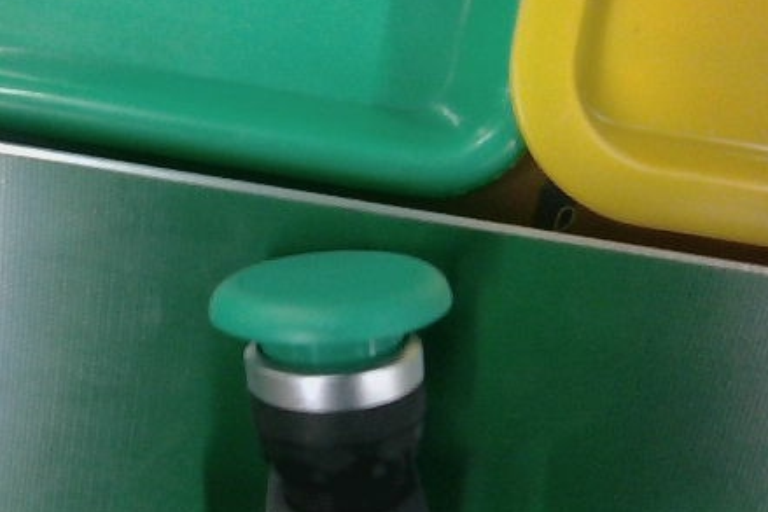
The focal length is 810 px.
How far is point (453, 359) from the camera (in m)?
0.154
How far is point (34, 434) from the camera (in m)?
0.159
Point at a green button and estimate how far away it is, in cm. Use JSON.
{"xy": [322, 311], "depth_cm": 13.4}
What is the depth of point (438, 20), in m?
0.211
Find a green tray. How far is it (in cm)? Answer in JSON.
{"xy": [284, 14], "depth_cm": 21.2}
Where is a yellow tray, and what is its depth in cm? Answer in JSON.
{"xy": [676, 51], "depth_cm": 21.0}
